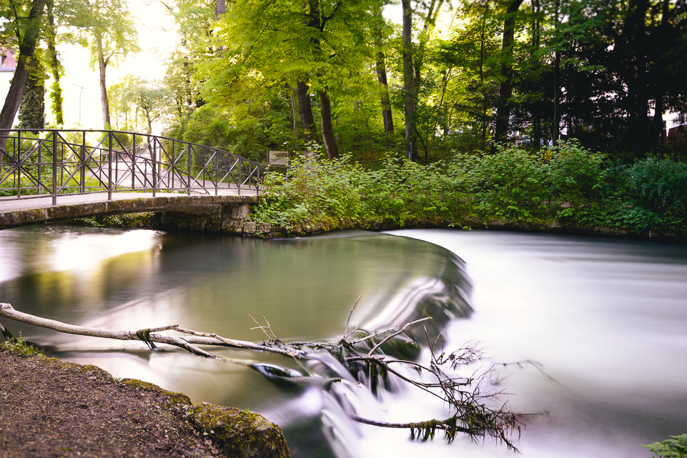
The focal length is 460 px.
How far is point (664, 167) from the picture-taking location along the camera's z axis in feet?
41.6

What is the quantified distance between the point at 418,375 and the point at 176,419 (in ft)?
8.38

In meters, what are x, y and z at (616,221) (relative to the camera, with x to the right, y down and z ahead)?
(8.26, -0.29, 13.74)

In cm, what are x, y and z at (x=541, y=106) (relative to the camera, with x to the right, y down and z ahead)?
(823, -513, 1845)

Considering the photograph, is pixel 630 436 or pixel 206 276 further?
pixel 206 276

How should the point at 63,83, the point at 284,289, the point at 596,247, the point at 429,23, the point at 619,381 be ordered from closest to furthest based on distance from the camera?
the point at 619,381, the point at 284,289, the point at 596,247, the point at 429,23, the point at 63,83

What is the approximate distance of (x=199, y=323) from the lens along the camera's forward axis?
6315 millimetres

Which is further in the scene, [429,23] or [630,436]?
[429,23]

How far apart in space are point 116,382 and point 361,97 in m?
15.1

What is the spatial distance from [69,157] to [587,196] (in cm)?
1595

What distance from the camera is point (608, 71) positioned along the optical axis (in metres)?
17.1

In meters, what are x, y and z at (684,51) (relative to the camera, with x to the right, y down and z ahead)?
(11.36, -5.95, 14.46)

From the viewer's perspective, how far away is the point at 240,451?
3057 millimetres

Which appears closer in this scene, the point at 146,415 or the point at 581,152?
the point at 146,415

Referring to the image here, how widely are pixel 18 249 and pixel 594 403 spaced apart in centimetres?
1270

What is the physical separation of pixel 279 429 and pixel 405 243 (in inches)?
334

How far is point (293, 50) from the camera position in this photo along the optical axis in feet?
44.7

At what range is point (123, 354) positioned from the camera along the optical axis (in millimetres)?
4974

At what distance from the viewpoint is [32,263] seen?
398 inches

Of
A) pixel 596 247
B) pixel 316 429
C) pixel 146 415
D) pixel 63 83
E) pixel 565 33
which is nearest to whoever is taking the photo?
pixel 146 415

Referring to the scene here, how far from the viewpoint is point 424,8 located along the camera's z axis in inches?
666

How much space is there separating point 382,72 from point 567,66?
7269 millimetres

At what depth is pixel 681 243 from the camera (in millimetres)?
12874
